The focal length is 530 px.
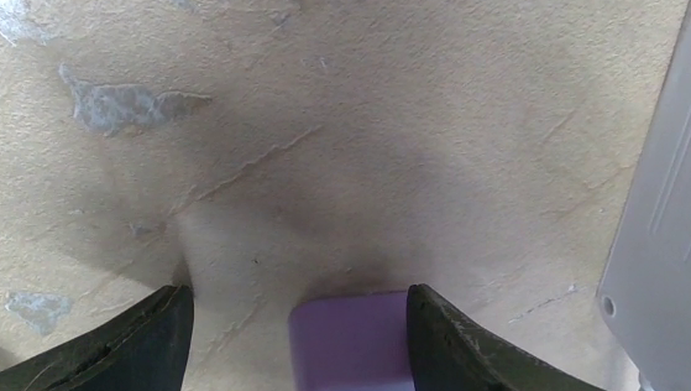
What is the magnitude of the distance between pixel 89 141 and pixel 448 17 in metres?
0.08

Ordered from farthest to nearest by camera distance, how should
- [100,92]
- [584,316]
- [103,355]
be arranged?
1. [584,316]
2. [100,92]
3. [103,355]

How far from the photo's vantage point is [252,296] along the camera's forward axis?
155 mm

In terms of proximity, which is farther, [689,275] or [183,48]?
[689,275]

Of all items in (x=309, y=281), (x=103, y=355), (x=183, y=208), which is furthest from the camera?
(x=309, y=281)

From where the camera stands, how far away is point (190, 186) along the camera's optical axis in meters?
0.13

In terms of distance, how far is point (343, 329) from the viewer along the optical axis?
15.1 centimetres

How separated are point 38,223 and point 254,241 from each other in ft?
0.18

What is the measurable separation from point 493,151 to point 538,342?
8.8 cm

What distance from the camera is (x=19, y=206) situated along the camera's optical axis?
0.12 meters

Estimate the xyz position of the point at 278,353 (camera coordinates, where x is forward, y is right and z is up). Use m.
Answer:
(0.172, -0.022, -0.052)

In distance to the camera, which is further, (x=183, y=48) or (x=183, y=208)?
(x=183, y=208)

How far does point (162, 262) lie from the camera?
142 mm

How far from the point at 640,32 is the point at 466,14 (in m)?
0.04

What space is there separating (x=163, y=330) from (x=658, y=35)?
0.13 m

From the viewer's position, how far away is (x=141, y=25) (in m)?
0.11

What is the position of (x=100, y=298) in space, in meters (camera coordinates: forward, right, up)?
(0.146, -0.069, -0.029)

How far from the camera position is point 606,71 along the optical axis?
0.13 meters

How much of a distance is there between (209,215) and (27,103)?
0.158ft

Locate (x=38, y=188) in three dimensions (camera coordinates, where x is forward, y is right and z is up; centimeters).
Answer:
(12.3, -7.3, 0.2)

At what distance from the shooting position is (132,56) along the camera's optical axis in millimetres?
109

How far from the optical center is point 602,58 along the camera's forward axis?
127 millimetres

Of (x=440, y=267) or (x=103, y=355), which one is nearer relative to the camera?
(x=103, y=355)
